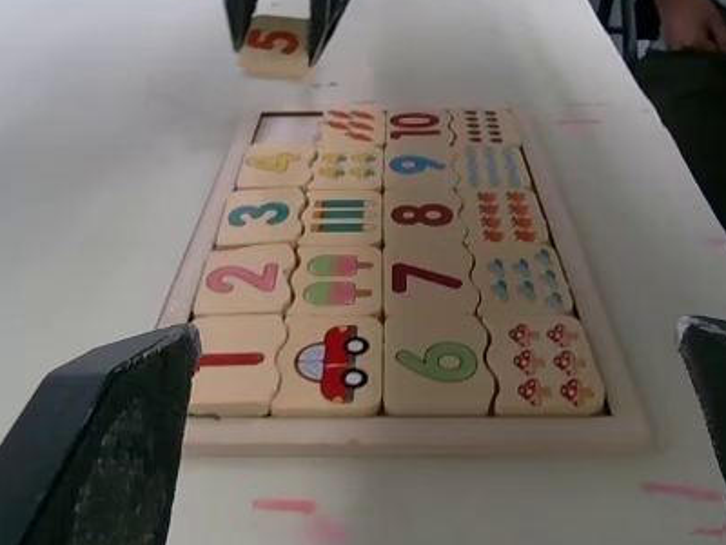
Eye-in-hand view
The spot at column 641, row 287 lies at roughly 0.22 m from the camera.
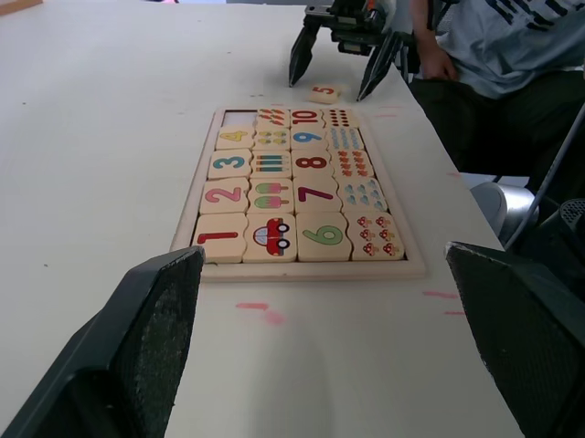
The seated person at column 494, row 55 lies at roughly 0.89 m from the camera.
